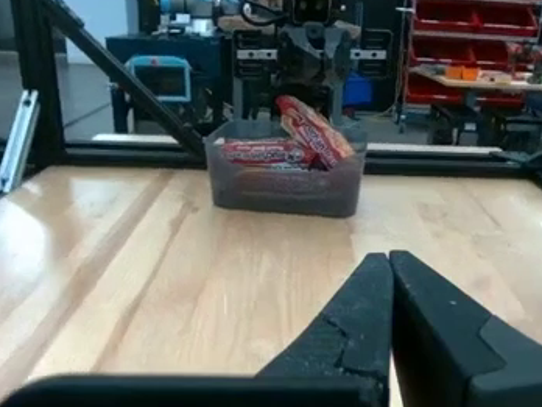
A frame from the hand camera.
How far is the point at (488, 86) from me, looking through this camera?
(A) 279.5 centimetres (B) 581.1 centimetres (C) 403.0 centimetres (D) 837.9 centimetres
(A)
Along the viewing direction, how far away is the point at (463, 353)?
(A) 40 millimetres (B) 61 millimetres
(B)
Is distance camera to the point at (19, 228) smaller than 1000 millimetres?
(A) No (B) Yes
(B)
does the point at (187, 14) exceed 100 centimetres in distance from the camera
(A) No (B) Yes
(B)
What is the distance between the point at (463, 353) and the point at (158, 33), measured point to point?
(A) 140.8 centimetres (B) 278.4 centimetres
(B)
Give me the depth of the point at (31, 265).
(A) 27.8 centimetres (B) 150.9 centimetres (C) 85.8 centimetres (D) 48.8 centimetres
(D)
